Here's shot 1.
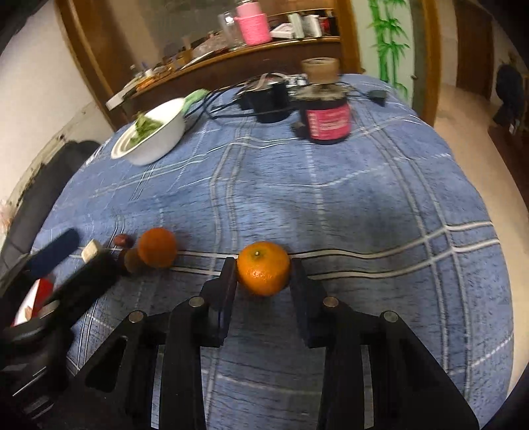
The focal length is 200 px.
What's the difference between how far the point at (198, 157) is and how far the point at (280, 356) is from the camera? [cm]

15.4

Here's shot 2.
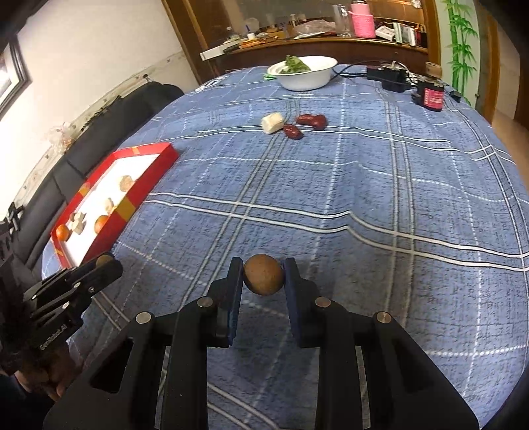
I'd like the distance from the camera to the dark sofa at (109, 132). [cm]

93.9

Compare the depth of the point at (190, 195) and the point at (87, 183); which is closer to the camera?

point at (190, 195)

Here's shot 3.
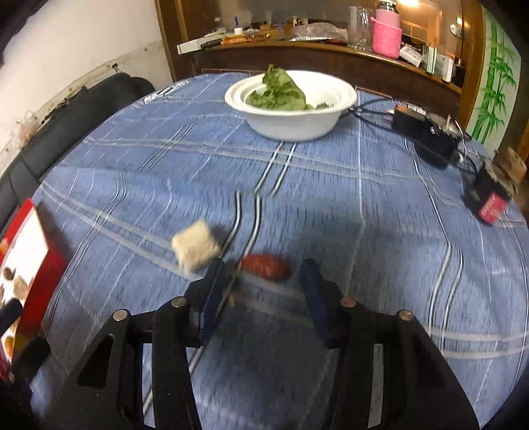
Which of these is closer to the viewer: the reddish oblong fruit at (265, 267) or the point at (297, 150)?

reddish oblong fruit at (265, 267)

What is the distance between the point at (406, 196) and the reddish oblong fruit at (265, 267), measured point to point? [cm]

13.7

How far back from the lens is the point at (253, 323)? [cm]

10.7

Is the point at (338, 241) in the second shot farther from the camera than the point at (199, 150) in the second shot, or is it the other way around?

point at (199, 150) in the second shot

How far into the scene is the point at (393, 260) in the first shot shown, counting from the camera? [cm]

10.5

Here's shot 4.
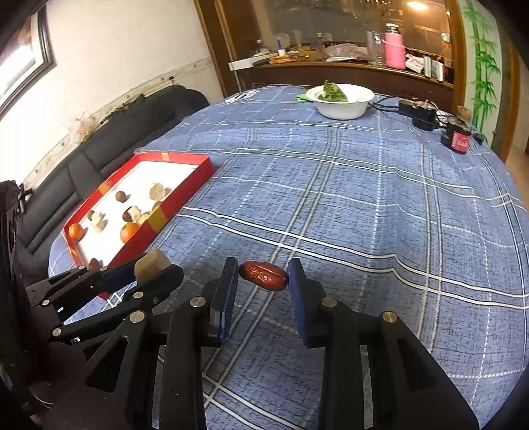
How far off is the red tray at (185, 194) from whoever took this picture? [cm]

27.7

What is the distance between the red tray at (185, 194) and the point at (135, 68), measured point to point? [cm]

148.1

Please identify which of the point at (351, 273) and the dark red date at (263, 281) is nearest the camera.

dark red date at (263, 281)

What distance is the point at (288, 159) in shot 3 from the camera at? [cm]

19.6

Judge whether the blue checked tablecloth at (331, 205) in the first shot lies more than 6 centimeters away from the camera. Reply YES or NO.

YES

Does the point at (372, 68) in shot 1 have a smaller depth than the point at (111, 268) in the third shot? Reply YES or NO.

NO

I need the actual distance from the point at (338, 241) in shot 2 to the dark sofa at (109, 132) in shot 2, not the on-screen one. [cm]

140.5

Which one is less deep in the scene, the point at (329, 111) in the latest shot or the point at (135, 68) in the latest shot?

point at (329, 111) in the latest shot

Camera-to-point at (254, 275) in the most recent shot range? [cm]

11.3

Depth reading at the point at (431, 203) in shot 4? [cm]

18.3

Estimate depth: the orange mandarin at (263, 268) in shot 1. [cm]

10.5

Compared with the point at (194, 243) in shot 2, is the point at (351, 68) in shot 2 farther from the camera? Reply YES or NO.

YES

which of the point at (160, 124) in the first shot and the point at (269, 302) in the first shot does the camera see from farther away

point at (160, 124) in the first shot

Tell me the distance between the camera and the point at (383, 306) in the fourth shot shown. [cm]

12.9

